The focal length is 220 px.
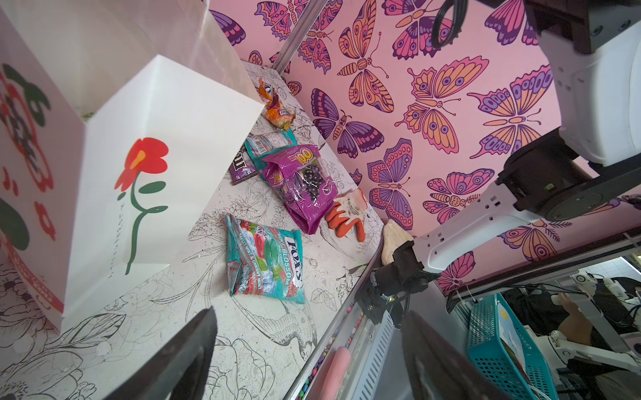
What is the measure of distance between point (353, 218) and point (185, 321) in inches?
17.45

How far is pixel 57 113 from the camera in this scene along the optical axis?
0.238ft

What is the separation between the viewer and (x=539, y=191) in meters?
0.300

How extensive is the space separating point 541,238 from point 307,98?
858 millimetres

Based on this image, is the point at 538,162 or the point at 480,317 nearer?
the point at 538,162

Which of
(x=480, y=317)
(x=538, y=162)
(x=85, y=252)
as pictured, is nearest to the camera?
(x=85, y=252)

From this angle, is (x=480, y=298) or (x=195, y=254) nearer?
(x=195, y=254)

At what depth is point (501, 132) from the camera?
60.6 centimetres

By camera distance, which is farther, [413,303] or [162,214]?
[413,303]

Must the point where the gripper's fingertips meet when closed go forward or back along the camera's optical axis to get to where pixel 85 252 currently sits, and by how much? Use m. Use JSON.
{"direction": "forward", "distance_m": 0.041}

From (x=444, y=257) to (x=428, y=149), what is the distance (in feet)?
1.315

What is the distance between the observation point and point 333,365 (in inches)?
14.04

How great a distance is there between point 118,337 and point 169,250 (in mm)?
93

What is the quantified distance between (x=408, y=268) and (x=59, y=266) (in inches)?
19.48

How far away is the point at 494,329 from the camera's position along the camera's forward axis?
61.7 centimetres

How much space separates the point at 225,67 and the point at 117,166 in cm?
8.7

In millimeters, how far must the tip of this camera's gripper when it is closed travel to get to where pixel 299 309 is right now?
326

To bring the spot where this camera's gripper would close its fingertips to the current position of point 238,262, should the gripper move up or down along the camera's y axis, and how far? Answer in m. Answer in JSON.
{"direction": "down", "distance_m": 0.044}

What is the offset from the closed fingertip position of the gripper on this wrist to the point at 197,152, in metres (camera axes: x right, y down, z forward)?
(-0.077, -0.078, 0.058)

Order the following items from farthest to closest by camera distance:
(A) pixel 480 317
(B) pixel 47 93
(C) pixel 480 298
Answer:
(C) pixel 480 298 → (A) pixel 480 317 → (B) pixel 47 93

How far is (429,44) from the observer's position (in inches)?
25.56

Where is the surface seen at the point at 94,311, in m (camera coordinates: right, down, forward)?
(-0.224, 0.113, 0.233)

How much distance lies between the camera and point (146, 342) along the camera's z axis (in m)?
0.248

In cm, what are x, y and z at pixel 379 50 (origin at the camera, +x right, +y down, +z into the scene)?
(22.6, -44.0, 72.2)

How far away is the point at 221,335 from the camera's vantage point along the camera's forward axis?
29.7 cm

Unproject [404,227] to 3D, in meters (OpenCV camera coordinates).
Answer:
(0.342, 0.108, 0.809)

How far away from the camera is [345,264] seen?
1.738 feet
